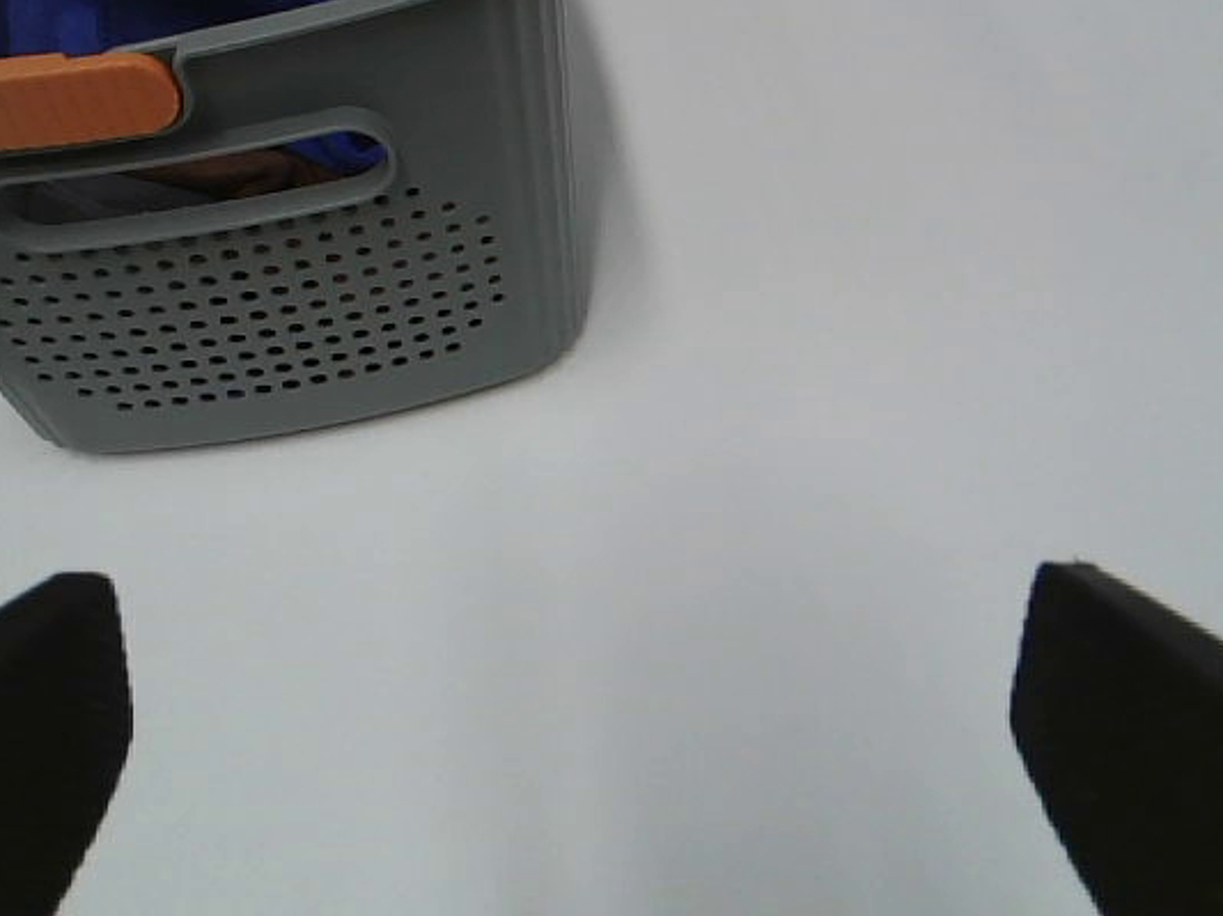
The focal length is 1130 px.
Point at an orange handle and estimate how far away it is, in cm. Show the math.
Position in the image: (37, 102)
Opposite edges: (5, 57), (13, 147)
Size in the image = √((13 − 5)² + (147 − 57)²) = 90 px
Real size ≈ 2.4 cm
Distance from the camera = focal length × real size / size in the image = 1130 × 2.4 / 90 = 30.1 cm
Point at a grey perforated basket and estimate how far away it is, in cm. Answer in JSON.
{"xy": [404, 285], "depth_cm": 39.2}
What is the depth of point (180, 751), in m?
0.374
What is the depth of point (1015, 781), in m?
0.346
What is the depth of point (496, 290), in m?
0.409
